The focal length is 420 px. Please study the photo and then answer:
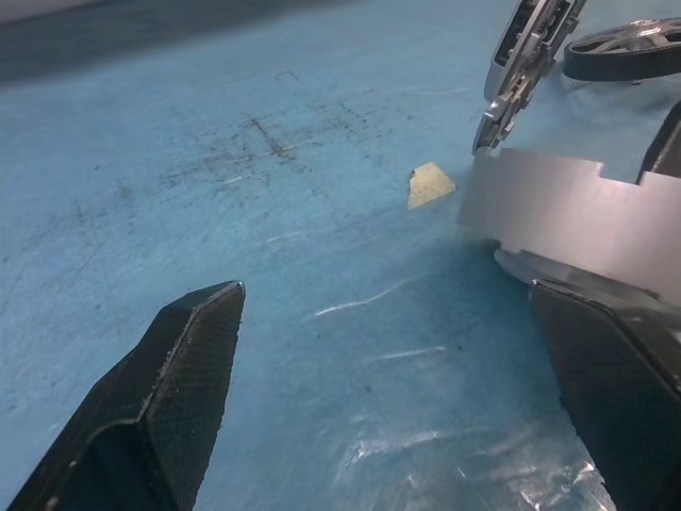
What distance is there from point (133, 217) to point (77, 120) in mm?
139

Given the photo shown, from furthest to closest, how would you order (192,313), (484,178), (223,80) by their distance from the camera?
1. (223,80)
2. (484,178)
3. (192,313)

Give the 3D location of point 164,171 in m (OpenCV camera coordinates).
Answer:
(-0.098, -0.046, 0.229)

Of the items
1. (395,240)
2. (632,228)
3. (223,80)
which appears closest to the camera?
(632,228)

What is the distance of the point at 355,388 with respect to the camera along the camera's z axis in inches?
5.31

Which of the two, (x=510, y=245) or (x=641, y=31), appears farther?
(x=641, y=31)

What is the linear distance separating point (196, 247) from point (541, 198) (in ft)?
0.459

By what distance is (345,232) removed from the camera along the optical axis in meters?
0.187

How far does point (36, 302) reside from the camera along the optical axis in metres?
0.171

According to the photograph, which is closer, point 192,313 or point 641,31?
point 192,313

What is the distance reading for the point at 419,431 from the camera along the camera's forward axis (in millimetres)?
125

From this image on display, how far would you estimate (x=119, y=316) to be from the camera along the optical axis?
6.37 inches

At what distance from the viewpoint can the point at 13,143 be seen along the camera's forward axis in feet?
0.897

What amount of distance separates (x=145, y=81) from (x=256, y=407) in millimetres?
294

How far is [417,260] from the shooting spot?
17.3 centimetres

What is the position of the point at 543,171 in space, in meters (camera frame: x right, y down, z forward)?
(0.054, -0.023, 0.112)

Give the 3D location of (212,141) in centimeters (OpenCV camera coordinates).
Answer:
(-7.7, -6.9, 24.8)

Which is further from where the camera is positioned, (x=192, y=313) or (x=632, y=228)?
(x=632, y=228)

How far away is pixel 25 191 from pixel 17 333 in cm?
11.1

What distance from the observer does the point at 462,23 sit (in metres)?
0.357

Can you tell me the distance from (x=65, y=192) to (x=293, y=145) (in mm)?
128

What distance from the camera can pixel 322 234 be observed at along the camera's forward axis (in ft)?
0.613

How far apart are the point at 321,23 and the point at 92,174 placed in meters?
0.250
